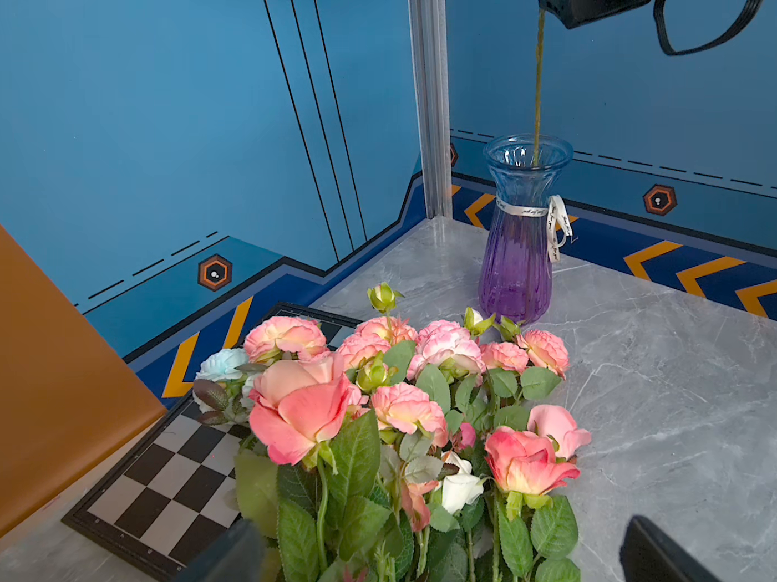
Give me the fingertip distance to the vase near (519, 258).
0.42 m
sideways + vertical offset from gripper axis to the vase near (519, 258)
0.10 m to the right, 0.05 m down
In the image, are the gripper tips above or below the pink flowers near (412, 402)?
below
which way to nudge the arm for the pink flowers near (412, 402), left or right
left
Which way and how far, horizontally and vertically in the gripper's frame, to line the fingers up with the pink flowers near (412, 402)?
0.02 m to the left, 0.09 m down
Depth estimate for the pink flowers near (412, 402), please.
0.29 m
